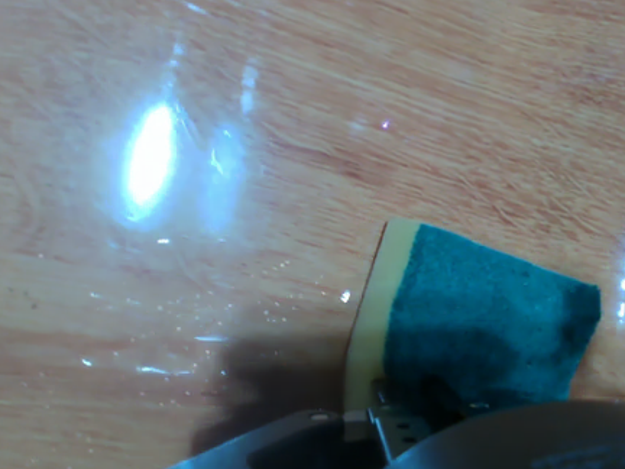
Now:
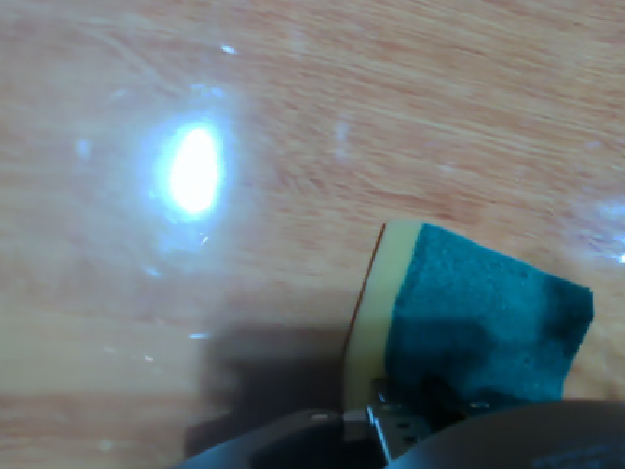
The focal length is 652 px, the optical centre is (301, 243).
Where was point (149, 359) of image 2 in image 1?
[27, 293]
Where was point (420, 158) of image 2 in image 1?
[330, 112]
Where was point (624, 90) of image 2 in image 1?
[550, 62]
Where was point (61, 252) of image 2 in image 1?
out of view
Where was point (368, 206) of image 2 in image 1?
[271, 156]
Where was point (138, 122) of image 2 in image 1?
[36, 48]
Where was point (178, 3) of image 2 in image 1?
out of view
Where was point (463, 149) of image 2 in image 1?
[376, 108]
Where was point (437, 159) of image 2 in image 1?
[348, 116]
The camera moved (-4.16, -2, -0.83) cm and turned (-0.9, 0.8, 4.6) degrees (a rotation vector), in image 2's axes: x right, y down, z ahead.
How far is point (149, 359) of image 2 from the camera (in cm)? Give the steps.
Match in image 1: (27, 293)
Lens distortion: small
With the camera's turn undone = (27, 293) rotated by (0.9, -0.8, -4.6) degrees = (21, 305)
Parallax in x = 21 - 149 = -128 px
Pixels from centre = 21 - 301 = -280 px
Depth = (focal length * move right - pixels from centre * move ahead) / parallax = (652 * (-4.16) - (-280) * (-0.83)) / (-128) = (-2712.32 - 232.4) / (-128) = -2944.72 / (-128) = 23.0 cm
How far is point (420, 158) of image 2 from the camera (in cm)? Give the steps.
Match in image 1: (330, 112)
Lens distortion: small
With the camera's turn undone = (330, 112) rotated by (0.9, -0.8, -4.6) degrees = (310, 100)
Parallax in x = 310 - 420 = -110 px
Pixels from centre = 310 - 301 = 9 px
Depth = (focal length * move right - pixels from centre * move ahead) / parallax = (652 * (-4.16) - 9 * (-0.83)) / (-110) = (-2712.32 - (-7.47)) / (-110) = -2704.85 / (-110) = 24.6 cm
